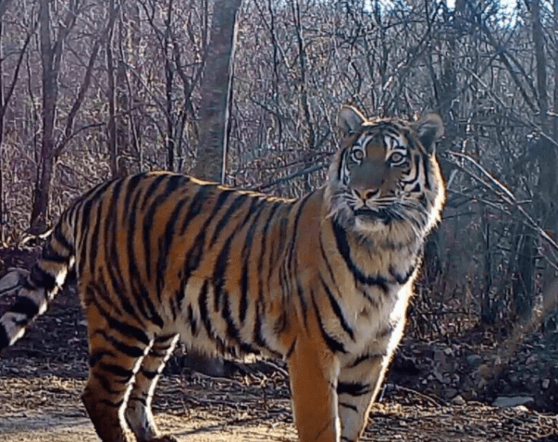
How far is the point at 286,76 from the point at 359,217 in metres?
8.46

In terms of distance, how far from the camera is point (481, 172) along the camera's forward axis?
9679mm

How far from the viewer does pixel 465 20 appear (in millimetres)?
10003

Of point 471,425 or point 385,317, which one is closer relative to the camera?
point 385,317

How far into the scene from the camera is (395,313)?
5302 mm

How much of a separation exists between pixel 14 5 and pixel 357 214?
578 inches

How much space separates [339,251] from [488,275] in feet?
19.8

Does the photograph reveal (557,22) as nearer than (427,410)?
No

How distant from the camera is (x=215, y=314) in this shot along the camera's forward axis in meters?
5.71

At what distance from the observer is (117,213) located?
6.03m

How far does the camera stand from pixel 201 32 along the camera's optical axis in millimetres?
14521

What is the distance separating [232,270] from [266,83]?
9.66 metres

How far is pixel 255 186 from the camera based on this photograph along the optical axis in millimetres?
10426

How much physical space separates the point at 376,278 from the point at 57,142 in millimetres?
12607

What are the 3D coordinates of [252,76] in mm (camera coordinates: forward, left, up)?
(16265, 414, 2232)

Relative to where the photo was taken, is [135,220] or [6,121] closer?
[135,220]

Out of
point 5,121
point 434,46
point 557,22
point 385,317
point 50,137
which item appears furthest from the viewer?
point 5,121

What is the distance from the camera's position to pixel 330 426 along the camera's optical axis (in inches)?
196

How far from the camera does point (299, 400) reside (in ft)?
16.5

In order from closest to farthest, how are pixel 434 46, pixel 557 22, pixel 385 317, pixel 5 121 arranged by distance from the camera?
pixel 385 317 → pixel 557 22 → pixel 434 46 → pixel 5 121

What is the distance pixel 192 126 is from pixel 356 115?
801 centimetres

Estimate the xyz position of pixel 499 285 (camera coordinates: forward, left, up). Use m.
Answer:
(10.98, -2.29, -0.67)

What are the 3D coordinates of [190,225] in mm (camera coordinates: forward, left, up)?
(5924, 501, -23)
